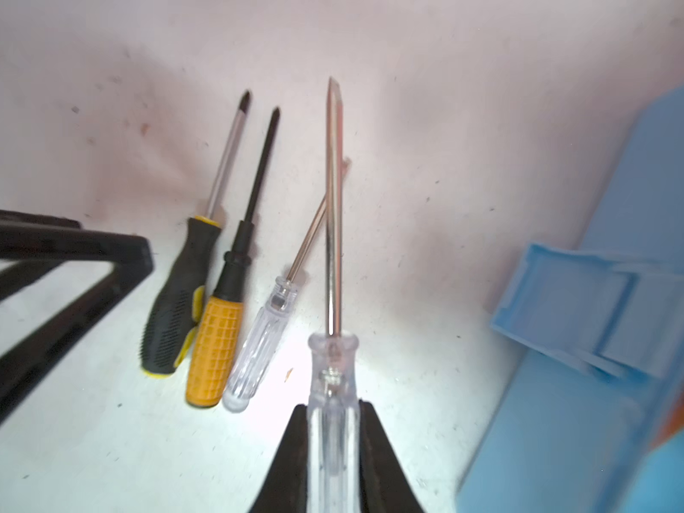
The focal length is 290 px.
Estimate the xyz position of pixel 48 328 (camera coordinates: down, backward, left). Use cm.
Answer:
(2.3, -9.3, 10.0)

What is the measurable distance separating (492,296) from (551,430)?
63 millimetres

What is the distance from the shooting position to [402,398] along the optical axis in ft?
0.549

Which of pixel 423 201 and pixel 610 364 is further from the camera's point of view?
pixel 423 201

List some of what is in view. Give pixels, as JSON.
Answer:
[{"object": "longer clear-handled screwdriver", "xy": [332, 364]}]

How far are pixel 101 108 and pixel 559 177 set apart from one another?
27.6 cm

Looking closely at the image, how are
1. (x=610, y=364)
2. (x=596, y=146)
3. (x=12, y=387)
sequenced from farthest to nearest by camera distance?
(x=596, y=146) → (x=610, y=364) → (x=12, y=387)

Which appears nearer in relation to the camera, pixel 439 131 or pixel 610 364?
pixel 610 364

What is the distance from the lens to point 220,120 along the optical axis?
170 mm

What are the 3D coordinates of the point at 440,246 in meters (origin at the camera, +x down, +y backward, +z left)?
(-0.005, -0.167, -0.056)

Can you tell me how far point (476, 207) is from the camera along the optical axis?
167mm

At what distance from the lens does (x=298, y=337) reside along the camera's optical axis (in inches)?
6.63

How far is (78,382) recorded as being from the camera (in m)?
0.172

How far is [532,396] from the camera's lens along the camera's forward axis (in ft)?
0.467

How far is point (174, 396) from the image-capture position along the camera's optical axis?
0.170 metres

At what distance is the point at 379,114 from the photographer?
0.553 ft

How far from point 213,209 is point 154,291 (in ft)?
0.195
